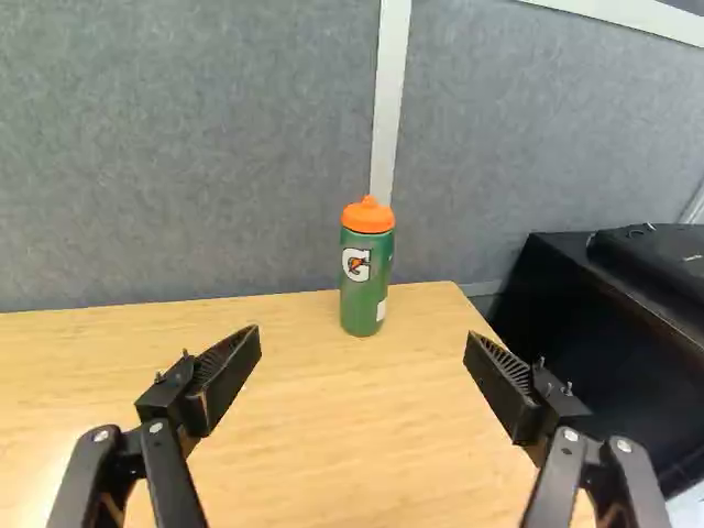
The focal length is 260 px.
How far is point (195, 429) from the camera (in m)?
0.113
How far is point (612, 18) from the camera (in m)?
0.386
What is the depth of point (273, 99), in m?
0.373
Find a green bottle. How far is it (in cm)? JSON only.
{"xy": [367, 220], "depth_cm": 33.1}
